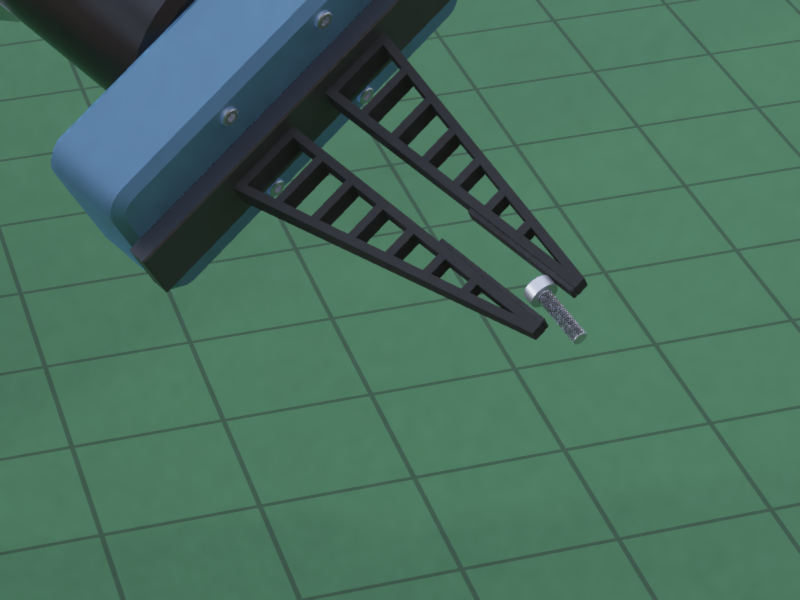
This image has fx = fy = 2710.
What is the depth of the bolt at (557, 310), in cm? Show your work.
Physical span ≈ 1.9 cm
Endpoints: (532, 281), (583, 340)
Span in the image = √((583 - 532)² + (340 - 281)²) = 78 px
Depth = focal length · physical span / span in the image = 2710 · 1.9 / 78 = 66.0 cm
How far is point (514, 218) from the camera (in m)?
1.023
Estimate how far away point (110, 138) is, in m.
0.670
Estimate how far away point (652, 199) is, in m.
1.033
